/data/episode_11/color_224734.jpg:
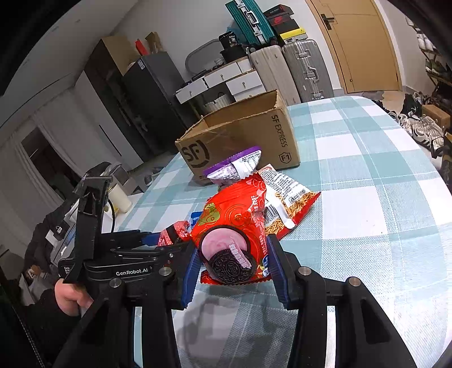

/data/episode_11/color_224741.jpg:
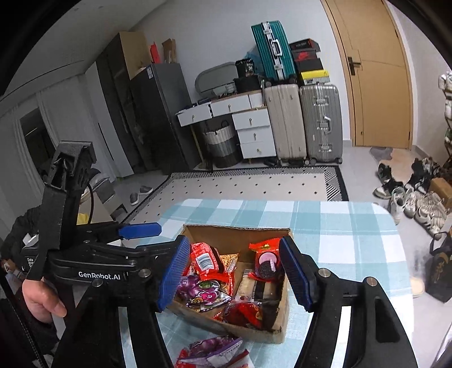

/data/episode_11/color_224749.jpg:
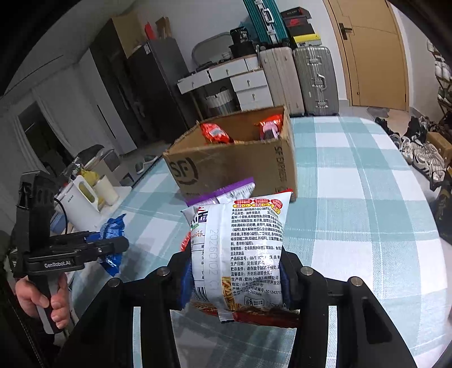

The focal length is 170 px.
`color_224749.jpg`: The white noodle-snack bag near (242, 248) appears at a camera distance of eighty-six millimetres.
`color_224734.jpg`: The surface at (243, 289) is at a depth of one hundred seventy-six millimetres.
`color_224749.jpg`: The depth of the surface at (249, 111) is three hundred forty-three millimetres.
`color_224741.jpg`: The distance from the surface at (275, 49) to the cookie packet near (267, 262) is one thousand seven hundred seventy millimetres.
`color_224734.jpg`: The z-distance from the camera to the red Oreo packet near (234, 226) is one hundred two millimetres.
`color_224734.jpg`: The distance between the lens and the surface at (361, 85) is one thousand five hundred six millimetres.
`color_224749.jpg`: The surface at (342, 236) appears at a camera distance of one hundred ninety-four millimetres.
